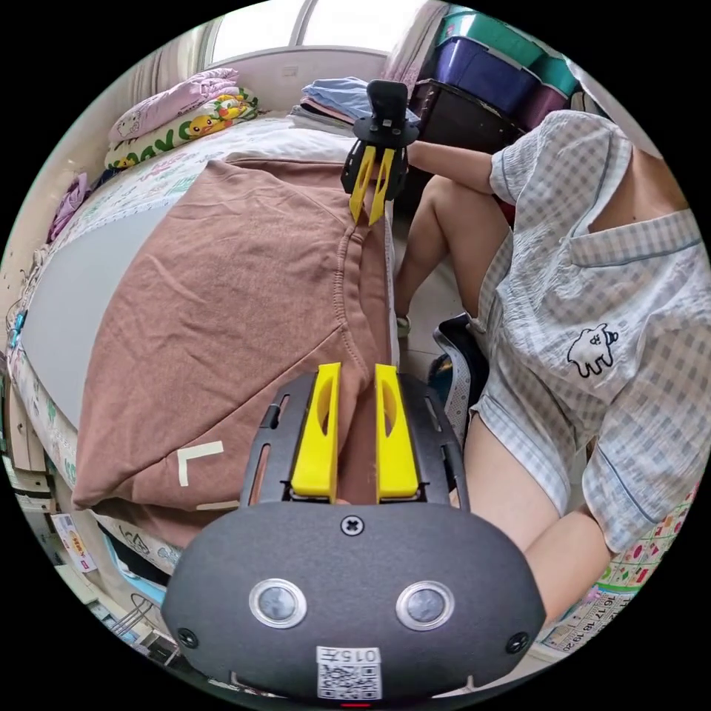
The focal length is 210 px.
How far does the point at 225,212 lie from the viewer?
22.6cm

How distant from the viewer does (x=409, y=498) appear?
2.38 inches

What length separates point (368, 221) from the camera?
27.3 cm

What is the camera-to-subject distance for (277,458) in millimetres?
69

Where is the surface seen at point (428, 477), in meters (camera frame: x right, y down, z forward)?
(0.024, 0.040, 0.063)

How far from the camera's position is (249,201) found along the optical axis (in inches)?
9.59

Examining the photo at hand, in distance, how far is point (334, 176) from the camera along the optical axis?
11.36 inches

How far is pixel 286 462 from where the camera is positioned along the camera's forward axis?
6.7cm

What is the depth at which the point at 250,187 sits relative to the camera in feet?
0.839

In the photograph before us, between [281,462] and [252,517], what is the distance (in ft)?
0.079

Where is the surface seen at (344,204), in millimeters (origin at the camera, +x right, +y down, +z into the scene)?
(-21, -241, 268)

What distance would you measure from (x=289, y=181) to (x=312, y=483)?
0.435m

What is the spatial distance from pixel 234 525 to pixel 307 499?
0.026m

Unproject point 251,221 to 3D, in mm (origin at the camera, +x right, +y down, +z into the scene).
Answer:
(-152, -198, 232)

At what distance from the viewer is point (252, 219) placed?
23.3cm

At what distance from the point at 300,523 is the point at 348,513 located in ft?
0.044
